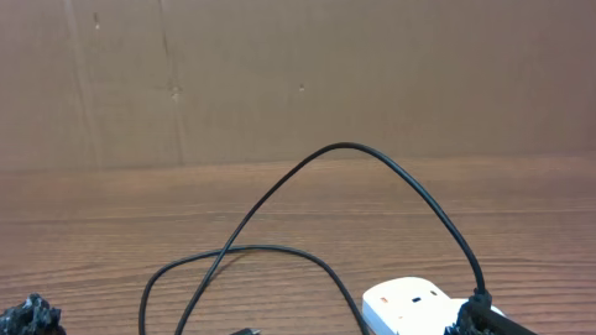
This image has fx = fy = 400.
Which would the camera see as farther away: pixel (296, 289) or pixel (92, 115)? pixel (92, 115)
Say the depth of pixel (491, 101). about 614 millimetres
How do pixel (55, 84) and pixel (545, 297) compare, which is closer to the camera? pixel (545, 297)
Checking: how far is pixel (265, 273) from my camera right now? about 393 millimetres
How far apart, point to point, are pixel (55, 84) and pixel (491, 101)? about 658 millimetres
